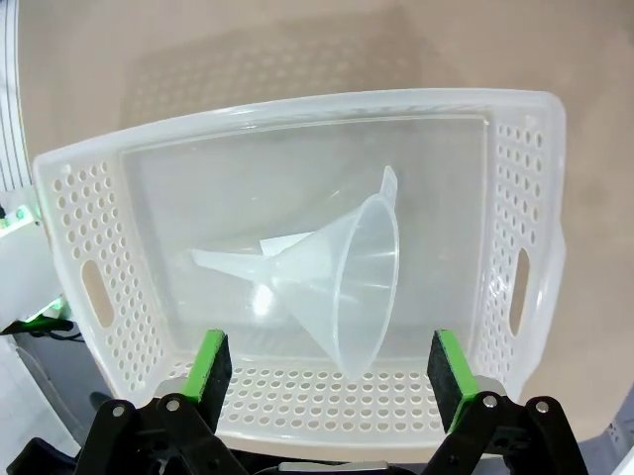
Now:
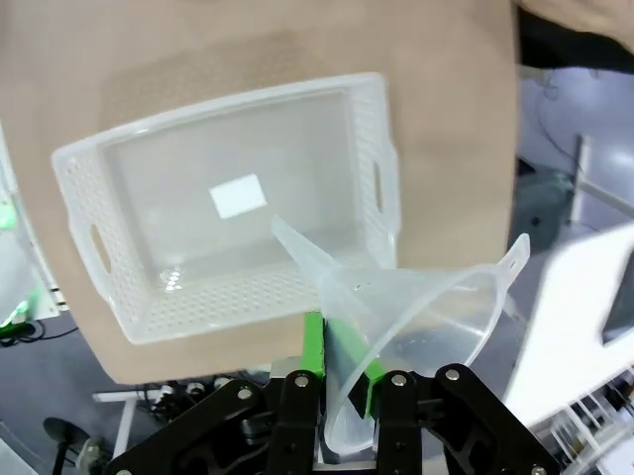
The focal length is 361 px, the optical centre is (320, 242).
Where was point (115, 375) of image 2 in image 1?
hidden
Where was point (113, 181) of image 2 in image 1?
[133, 202]
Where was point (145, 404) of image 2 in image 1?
hidden
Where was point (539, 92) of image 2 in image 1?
out of view
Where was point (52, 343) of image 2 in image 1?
hidden
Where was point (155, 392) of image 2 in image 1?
hidden
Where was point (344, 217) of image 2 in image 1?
[452, 309]
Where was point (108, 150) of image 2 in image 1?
[129, 159]
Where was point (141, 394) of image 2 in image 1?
hidden
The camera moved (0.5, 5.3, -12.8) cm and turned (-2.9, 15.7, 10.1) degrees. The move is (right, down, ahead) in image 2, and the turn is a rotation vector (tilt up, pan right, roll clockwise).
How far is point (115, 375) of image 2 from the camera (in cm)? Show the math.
In image 1: hidden, so can't triangulate
Depth ≈ 44.5 cm
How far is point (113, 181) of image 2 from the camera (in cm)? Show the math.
In image 1: (133, 202)
Lens distortion: too large to triangulate
Depth ≈ 33.1 cm
